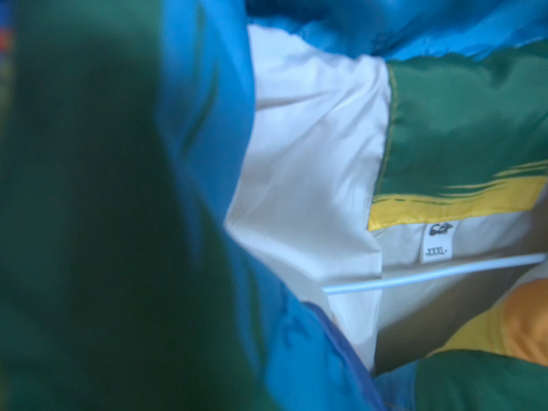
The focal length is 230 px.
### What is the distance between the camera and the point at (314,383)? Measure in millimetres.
Depth: 63 mm.

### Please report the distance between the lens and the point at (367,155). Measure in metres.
I'd estimate 0.116 m.

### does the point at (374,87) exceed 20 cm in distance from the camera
no

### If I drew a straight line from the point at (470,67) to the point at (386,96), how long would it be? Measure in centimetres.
I get 4.6 cm.

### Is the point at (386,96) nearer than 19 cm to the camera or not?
yes

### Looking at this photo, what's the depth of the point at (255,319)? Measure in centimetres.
Looks like 6.7 cm.

